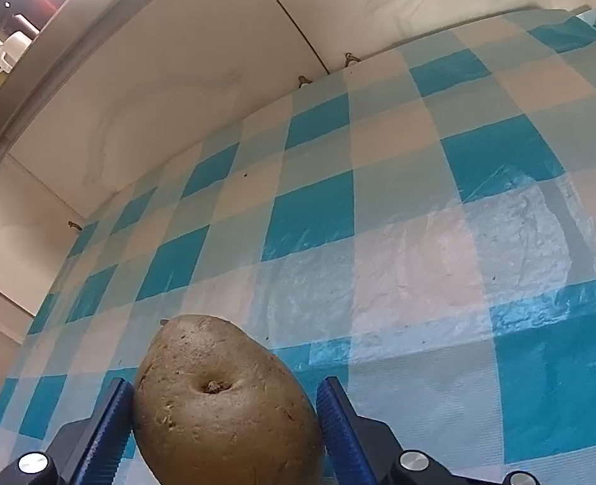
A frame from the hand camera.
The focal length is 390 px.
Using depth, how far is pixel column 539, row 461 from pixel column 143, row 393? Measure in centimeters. 12.3
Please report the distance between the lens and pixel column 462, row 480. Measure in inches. 2.8
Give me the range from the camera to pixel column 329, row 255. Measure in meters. 0.193
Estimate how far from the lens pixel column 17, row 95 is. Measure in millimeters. 341
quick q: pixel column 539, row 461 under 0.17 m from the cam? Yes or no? yes
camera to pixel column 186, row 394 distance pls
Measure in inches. 3.9
